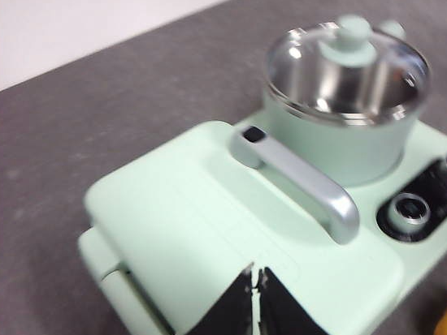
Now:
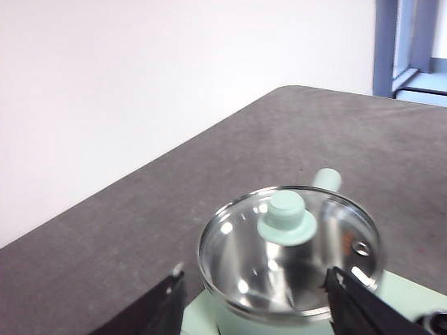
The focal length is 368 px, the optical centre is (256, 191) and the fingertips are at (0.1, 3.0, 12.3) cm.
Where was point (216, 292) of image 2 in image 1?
[278, 95]
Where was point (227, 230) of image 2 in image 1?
[294, 54]
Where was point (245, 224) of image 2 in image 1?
[309, 54]
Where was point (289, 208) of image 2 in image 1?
[357, 31]
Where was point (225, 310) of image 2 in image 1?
[282, 113]
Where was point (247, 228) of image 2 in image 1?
[310, 58]
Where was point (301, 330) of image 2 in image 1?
[342, 131]
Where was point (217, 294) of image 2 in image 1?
[278, 96]
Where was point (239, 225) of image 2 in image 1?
[304, 54]
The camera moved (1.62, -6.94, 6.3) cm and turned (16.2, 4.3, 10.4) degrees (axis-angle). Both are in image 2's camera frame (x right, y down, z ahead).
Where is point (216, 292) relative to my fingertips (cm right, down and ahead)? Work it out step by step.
Match in image 1: (278, 95)
Lens distortion: small
Without the rotation = (278, 95) rotated by (-16.2, -4.3, -10.4) degrees = (242, 201)
Disparity in y = 201 - 292 = -91 px
Pixels from centre = 201 - 191 = 10 px
Depth = (focal length · move down - pixels from centre · move ahead) / disparity = (368 · (-6.94) - 10 · 6.3) / (-91) = (-2553.92 - 63) / (-91) = -2616.92 / (-91) = 28.8 cm
Right of the camera = (x - centre x) · depth / focal length = (216 - 256) · 28.8 / 368 = -3.1 cm
Down from the camera = (y - centre y) · depth / focal length = (292 - 191) · 28.8 / 368 = 7.9 cm
Offset = (right, down, depth) - fingertips = (-3.1, 7.9, 28.8) - (0.1, 3.0, 12.3) = (-3.2, 4.9, 16.5) cm
Between the fingers? no
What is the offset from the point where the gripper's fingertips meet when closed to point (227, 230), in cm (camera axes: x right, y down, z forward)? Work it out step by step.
Match in image 1: (294, 54)
Lens distortion: small
Without the rotation = (294, 54) rotated by (-16.2, -4.3, -10.4) degrees = (250, 162)
Disparity in y = 162 - 230 = -68 px
Pixels from centre = 162 - 191 = -29 px
Depth = (focal length · move down - pixels from centre · move ahead) / disparity = (368 · (-6.94) - (-29) · 6.3) / (-68) = (-2553.92 - (-182.7)) / (-68) = -2371.22 / (-68) = 34.9 cm
Right of the camera = (x - centre x) · depth / focal length = (227 - 256) · 34.9 / 368 = -2.8 cm
Down from the camera = (y - centre y) · depth / focal length = (230 - 191) · 34.9 / 368 = 3.7 cm
Offset = (right, down, depth) - fingertips = (-2.8, 3.7, 34.9) - (0.1, 3.0, 12.3) = (-2.9, 0.7, 22.6) cm
Between the fingers? no
